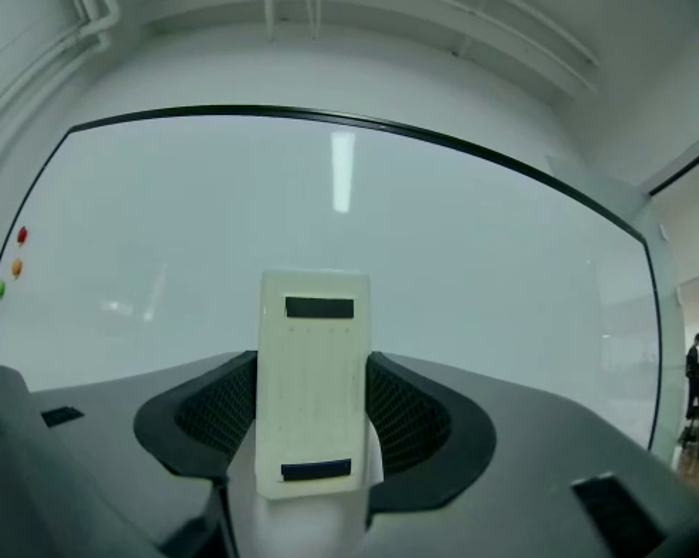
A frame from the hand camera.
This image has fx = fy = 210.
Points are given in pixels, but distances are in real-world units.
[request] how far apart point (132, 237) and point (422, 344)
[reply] 26.0 centimeters.
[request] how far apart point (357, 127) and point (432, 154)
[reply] 8.3 centimeters.
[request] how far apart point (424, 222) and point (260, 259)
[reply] 13.3 centimeters.
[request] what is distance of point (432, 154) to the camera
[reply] 19.1 centimeters.
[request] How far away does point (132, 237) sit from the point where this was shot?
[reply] 13.6 centimeters.
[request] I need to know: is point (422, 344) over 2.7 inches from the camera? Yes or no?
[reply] Yes.
